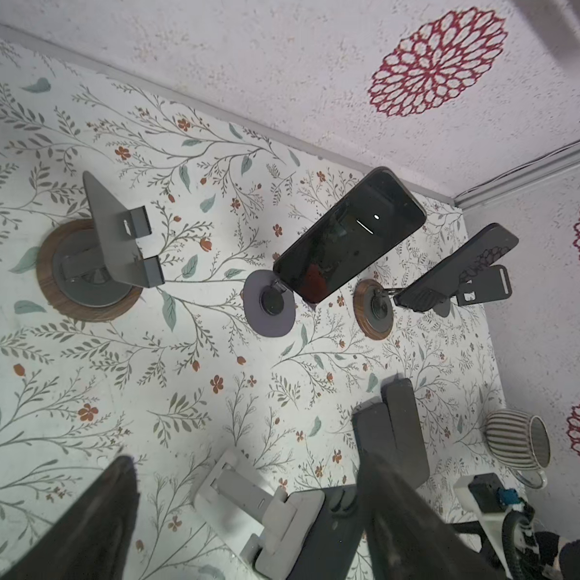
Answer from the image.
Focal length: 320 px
Would an on-camera flash light the phone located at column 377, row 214 more strongly than the ribbed striped cup? Yes
If you pan a magnifier downward starting at the photo's top edge, which of the ribbed striped cup or the phone does it pass over first? The phone
Laying a cloth over one half of the frame, right or left, which half leaves the ribbed striped cup uncovered? Left
If the robot pushed the ribbed striped cup sideways toward the phone, would it push to the right or left, as seen by the camera? Left
